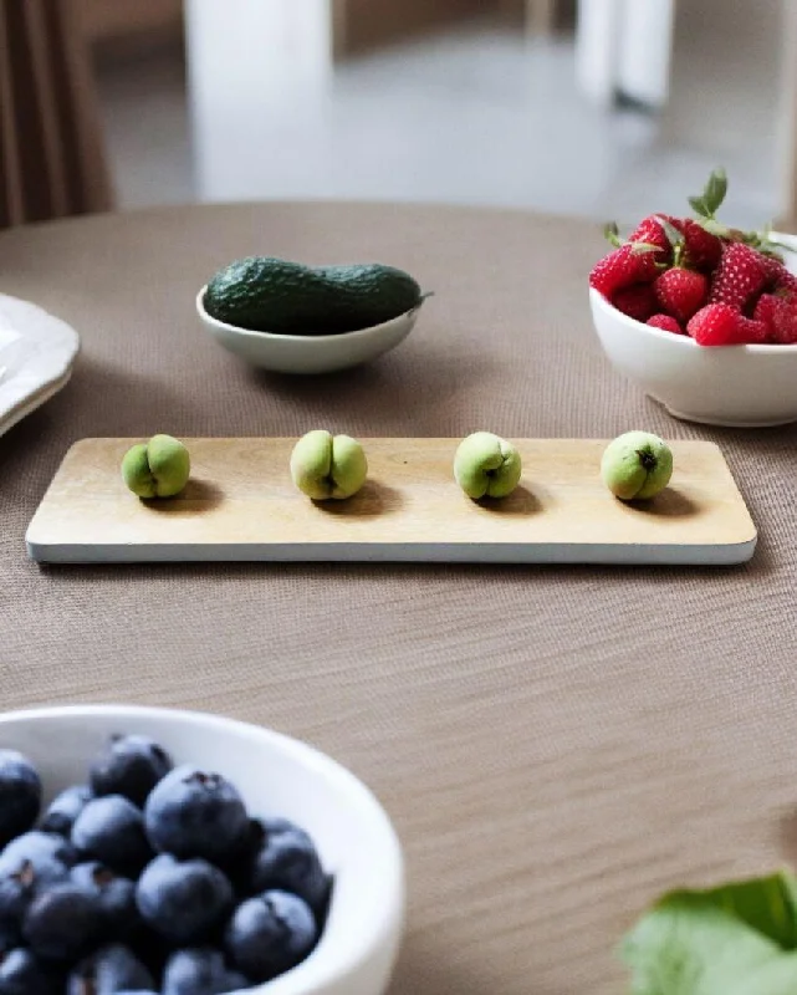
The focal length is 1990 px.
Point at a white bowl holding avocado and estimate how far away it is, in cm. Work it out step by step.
Position in the image: (308, 314)
Edge pixels: (197, 309), (418, 311)
Size in pixels = √((418 − 197)² + (311 − 309)²) = 221 px
Actual size ≈ 11.2 cm
Depth = focal length × actual size / size in pixels = 1990 × 11.2 / 221 = 100.9 cm
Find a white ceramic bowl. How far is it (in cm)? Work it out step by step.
Position in the image: (306, 345)
Edge pixels: (211, 335), (403, 340)
Size in pixels = √((403 − 211)² + (340 − 335)²) = 192 px
Actual size ≈ 9.7 cm
Depth = focal length × actual size / size in pixels = 1990 × 9.7 / 192 = 100.5 cm
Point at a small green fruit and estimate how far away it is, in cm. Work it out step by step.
Position in the image: (328, 465)
Edge pixels: (291, 458), (367, 474)
Size in pixels = √((367 − 291)² + (474 − 458)²) = 78 px
Actual size ≈ 3.5 cm
Depth = focal length × actual size / size in pixels = 1990 × 3.5 / 78 = 89.3 cm
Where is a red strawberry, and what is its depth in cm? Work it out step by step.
Position in the image: (737, 276)
Edge pixels: (726, 302), (750, 246)
Size in pixels = √((750 − 726)² + (302 − 246)²) = 61 px
Actual size ≈ 2.9 cm
Depth = focal length × actual size / size in pixels = 1990 × 2.9 / 61 = 94.6 cm
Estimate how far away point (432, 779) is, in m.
0.74
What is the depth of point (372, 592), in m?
0.84
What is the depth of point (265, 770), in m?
0.65
